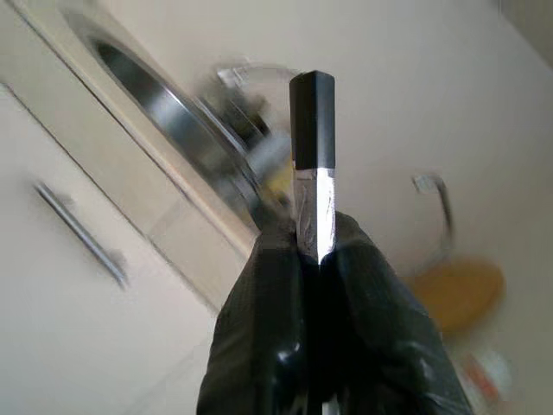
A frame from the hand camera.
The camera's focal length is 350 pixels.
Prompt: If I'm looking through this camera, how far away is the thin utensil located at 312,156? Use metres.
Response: 0.077 meters

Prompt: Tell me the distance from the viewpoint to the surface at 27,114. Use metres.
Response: 0.413 meters

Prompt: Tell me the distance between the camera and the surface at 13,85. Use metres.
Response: 0.408 meters

